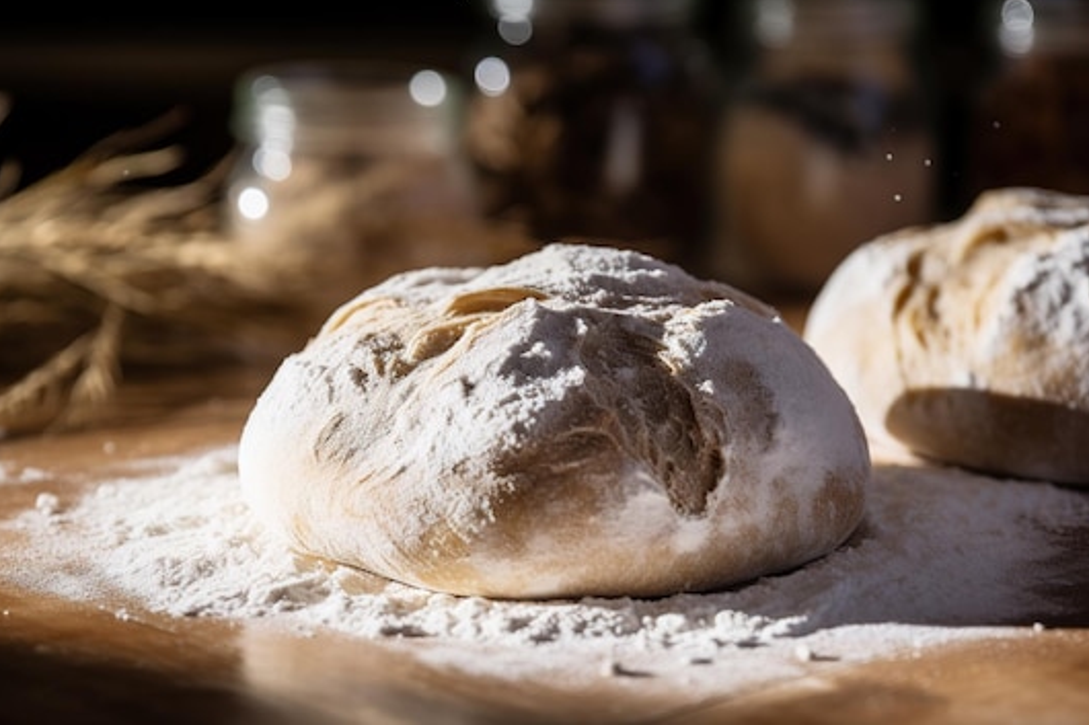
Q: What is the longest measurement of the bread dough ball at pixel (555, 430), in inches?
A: 7.7 in
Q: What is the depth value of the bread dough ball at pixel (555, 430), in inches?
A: 34.7 in
